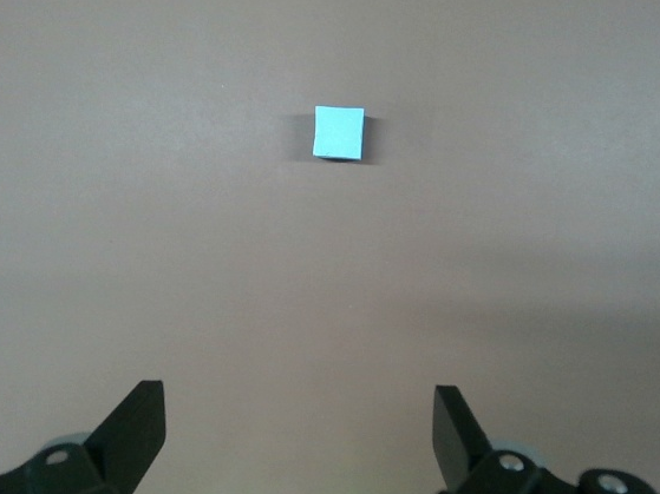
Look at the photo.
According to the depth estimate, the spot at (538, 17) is 0.567 m from the camera.
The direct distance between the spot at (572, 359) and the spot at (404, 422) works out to 0.245 m.
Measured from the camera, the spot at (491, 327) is 0.624 m away.
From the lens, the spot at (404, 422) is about 0.650 m away.
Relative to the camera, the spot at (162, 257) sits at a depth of 0.642 m.
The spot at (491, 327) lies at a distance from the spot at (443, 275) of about 0.098 m.
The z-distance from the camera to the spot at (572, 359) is 0.622 m.
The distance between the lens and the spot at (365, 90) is 0.594 m.
